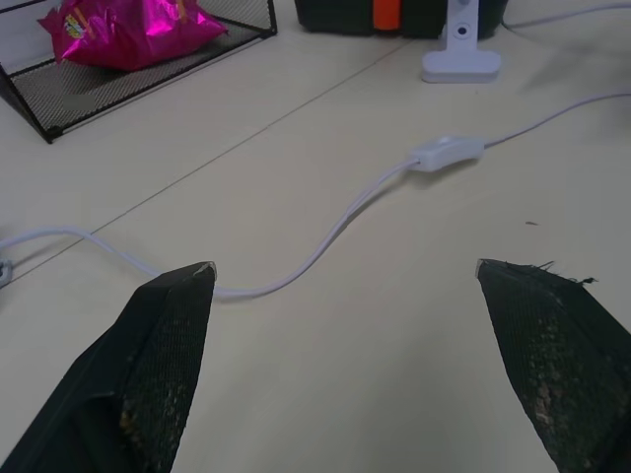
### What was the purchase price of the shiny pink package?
The price of the package cannot be determined from the photo.

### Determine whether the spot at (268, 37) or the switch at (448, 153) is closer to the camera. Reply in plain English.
Pretty sure it's the switch at (448, 153).

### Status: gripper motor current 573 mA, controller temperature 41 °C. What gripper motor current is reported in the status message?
The reported gripper motor current is 573 mA.

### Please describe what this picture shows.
The picture shows two dark gripper fingers above a pale table on which a white cord with an inline switch lies, with a shiny pink package in a black mesh tray and other objects in the background.

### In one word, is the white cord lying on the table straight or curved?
Curved

